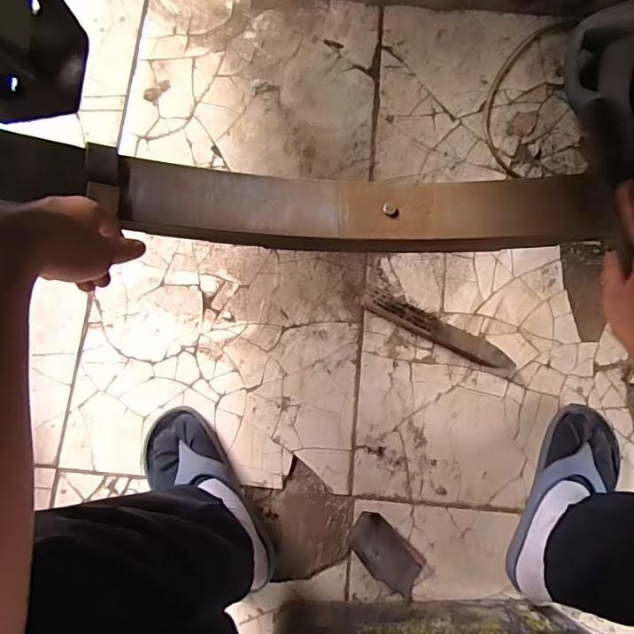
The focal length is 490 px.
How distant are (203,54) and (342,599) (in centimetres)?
80.2

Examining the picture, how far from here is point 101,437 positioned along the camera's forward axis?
0.67m

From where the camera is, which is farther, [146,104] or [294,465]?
[146,104]

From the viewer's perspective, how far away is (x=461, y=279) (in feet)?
2.37

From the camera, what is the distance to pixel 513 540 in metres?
0.62

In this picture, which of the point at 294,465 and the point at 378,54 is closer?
the point at 294,465

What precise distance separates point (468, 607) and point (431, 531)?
9.2 centimetres

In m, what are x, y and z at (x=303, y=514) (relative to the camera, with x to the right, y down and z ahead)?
(-0.018, 0.262, 0.657)

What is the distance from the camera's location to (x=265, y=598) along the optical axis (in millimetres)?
622

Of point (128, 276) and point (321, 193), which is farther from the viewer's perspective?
point (128, 276)

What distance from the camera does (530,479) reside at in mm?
657

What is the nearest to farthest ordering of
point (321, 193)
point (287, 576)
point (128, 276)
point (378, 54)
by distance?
point (321, 193) < point (287, 576) < point (128, 276) < point (378, 54)

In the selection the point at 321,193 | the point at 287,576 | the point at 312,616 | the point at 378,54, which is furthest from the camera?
the point at 378,54

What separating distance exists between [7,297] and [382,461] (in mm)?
524

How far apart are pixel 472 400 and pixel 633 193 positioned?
34.9 centimetres

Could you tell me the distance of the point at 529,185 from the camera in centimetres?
48.0

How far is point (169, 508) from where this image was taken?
16.94 inches

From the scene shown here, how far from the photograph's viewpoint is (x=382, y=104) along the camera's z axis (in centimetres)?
76.7

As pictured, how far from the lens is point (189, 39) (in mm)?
766

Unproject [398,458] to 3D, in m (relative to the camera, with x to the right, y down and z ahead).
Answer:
(0.110, 0.190, 0.665)

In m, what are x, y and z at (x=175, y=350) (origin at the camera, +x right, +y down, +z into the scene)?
(-0.199, 0.047, 0.696)

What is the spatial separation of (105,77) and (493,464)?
78.5cm

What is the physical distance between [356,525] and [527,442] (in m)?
0.26
